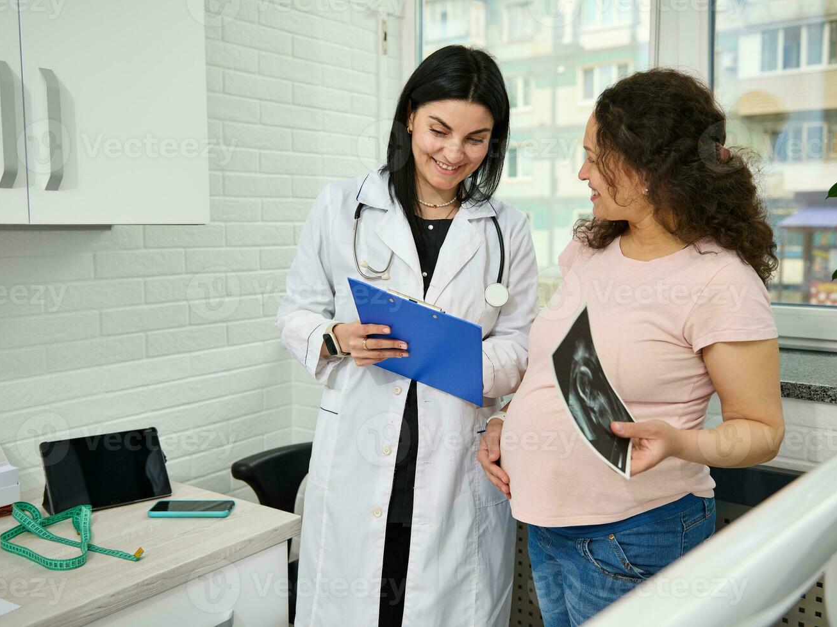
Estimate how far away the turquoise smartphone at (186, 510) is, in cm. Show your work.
Edge pixels: (149, 509), (234, 508)
Actual size across the view ~ 21.1 cm
Size in pixels = sqrt((234 - 149)**2 + (509 - 508)**2) = 85 px
Focal length ~ 730 px
Depth = focal length * actual size / size in pixels = 730 * 21.1 / 85 = 181.2 cm
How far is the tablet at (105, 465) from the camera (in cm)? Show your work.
Edge pixels: (44, 479), (165, 462)
Actual size across the view ~ 31.2 cm
Size in pixels = sqrt((165 - 44)**2 + (479 - 462)**2) = 122 px
Depth = focal length * actual size / size in pixels = 730 * 31.2 / 122 = 186.7 cm
